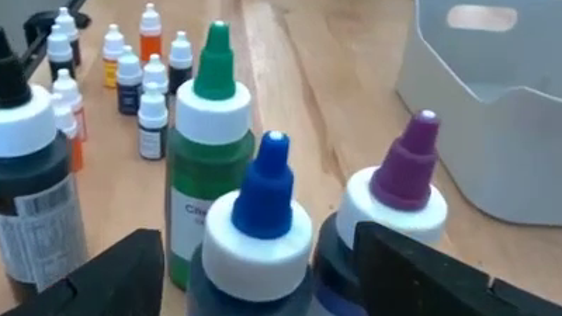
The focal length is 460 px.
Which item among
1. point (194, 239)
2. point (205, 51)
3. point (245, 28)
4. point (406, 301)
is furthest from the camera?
point (245, 28)

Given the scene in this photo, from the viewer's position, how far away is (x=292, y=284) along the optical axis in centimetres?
11.2

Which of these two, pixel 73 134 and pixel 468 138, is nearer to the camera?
pixel 73 134

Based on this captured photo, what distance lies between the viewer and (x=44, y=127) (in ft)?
0.469

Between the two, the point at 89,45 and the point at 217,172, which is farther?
the point at 89,45

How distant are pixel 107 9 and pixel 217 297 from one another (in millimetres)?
458

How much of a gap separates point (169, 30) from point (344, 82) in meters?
0.187

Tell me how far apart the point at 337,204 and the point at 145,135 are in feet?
0.398

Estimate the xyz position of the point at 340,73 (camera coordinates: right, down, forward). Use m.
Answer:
(0.052, -0.076, 0.421)

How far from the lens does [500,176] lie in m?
0.271

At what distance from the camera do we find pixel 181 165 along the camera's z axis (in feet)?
0.541

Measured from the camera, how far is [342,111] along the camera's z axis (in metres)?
0.365

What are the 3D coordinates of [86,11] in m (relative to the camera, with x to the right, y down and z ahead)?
(-0.213, -0.160, 0.475)

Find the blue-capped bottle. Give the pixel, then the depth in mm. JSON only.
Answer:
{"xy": [249, 278], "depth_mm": 107}

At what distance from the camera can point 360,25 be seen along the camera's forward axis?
535 millimetres

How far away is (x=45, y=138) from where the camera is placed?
5.70 inches

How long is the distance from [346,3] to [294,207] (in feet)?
1.744

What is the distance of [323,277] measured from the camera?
0.138 meters
